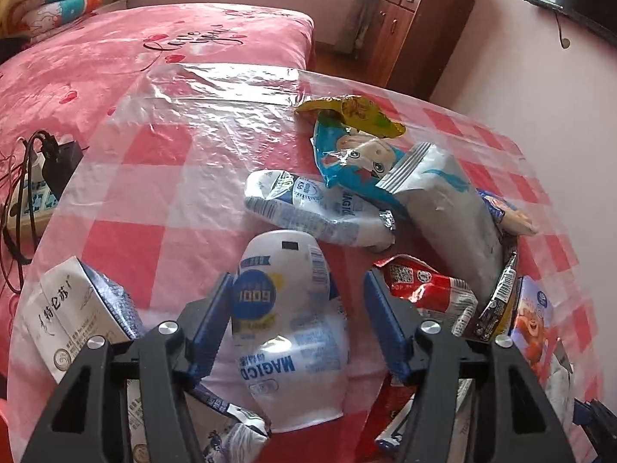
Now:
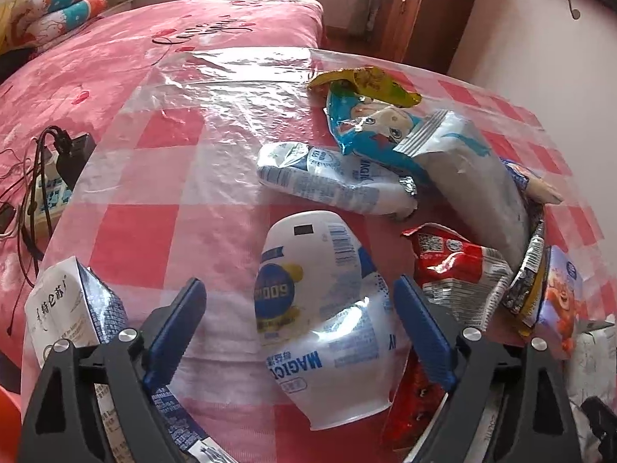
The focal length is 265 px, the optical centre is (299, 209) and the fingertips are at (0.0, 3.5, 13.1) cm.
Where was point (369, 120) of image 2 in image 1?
[354, 154]
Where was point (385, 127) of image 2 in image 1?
[369, 161]
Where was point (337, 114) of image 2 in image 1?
[323, 145]
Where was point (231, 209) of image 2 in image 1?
[216, 235]
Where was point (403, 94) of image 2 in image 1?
[387, 124]
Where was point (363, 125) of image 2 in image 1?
[347, 159]
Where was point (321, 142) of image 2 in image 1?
[305, 170]
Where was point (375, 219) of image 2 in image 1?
[354, 250]
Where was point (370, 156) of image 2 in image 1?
[352, 189]
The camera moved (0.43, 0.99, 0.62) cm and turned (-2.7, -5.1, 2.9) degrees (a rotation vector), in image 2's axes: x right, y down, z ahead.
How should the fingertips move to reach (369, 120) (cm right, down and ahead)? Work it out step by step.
Same point in image 1: (354, 154)
Lens distortion: too large to triangulate
Estimated depth ≈ 15.7 cm
Right of the camera ≈ 4.5 cm
Down from the camera ≈ -5.7 cm
From the fingertips = (right, down, depth) - fingertips = (4.5, -5.7, 15.7) - (0.0, 3.5, 13.1) = (4.5, -9.2, 2.6) cm
Is that point where the fingertips would close? no
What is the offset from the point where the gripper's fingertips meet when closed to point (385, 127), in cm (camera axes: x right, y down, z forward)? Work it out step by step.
Same point in image 1: (369, 161)
Lens distortion: too large to triangulate
Estimated depth ≈ 15.5 cm
Right of the camera ≈ 5.4 cm
Down from the camera ≈ -5.2 cm
From the fingertips = (right, down, depth) - fingertips = (5.4, -5.2, 15.5) - (0.0, 3.5, 13.1) = (5.4, -8.7, 2.4) cm
Is that point where the fingertips would close? no
